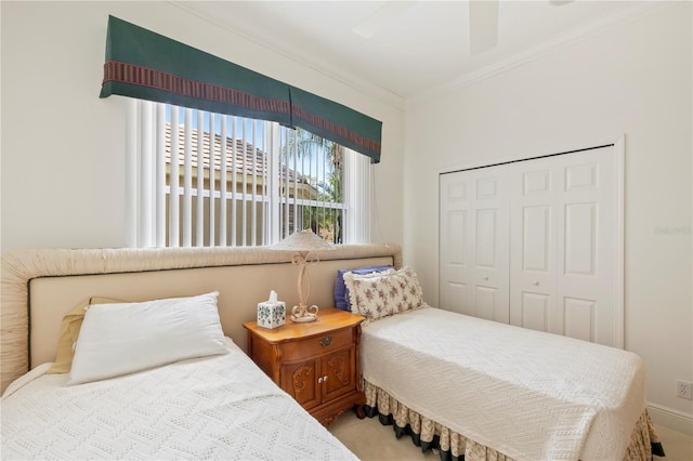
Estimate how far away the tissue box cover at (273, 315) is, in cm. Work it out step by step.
Opposite edges: (256, 315), (286, 315)
Real size: about 18.6 cm
Size in the image = 286 - 256 = 30 px
Focal length: about 300 px
Distance = focal length * real size / size in the image = 300 * 18.6 / 30 = 186.0 cm
